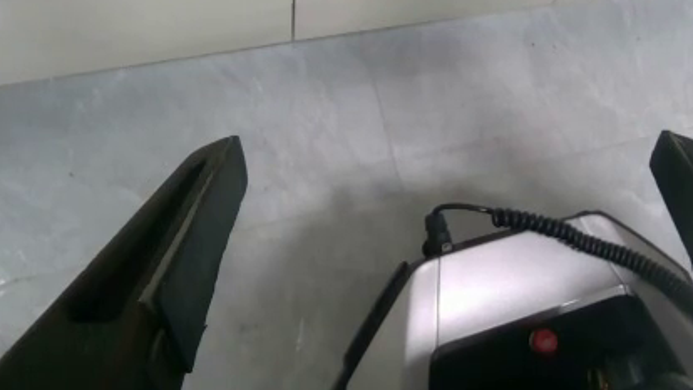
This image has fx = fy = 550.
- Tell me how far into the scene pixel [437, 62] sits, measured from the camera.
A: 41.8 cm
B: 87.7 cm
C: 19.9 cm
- B: 87.7 cm
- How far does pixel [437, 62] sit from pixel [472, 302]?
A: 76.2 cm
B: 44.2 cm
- B: 44.2 cm
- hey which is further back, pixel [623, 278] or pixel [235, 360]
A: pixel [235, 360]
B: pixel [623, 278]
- A: pixel [235, 360]
